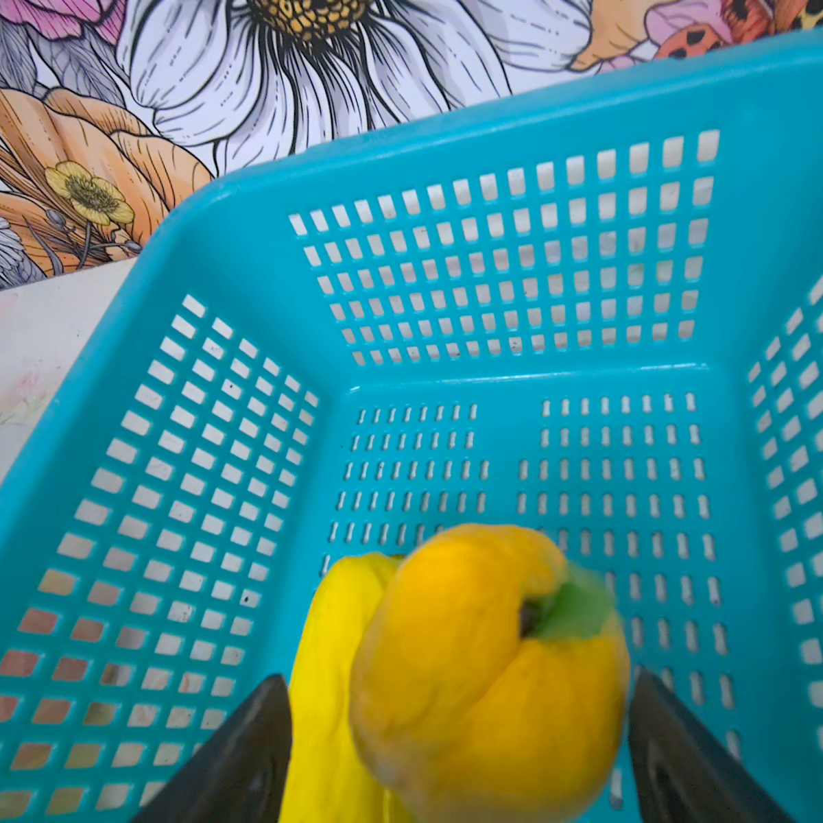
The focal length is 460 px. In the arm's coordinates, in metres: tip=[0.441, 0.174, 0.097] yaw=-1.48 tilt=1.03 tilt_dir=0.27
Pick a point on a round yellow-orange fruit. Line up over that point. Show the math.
Round yellow-orange fruit: pixel (491, 663)
Spot straight below the gripper: (453, 700)
Error right in the image ≈ 0.011 m
Error up in the image ≈ 0.005 m
Image right, in the arm's axes = (cos(yaw), sin(yaw)) = (cos(-1.48), sin(-1.48)) = (0.091, -0.996)
Image up, in the arm's axes = (-sin(yaw), cos(yaw)) = (0.996, 0.091)
Move = error right × image right + error up × image up = 0.011 × (0.091, -0.996) + 0.005 × (0.996, 0.091) = (0.006, -0.011) m
New position = tip + move = (0.441, 0.174) + (0.006, -0.011) = (0.447, 0.163) m
Length of the move = √(0.006² + (-0.011)²) = 0.013 m
Lined up before the move (within 0.02 m)? 0.013 < 0.02, so yes
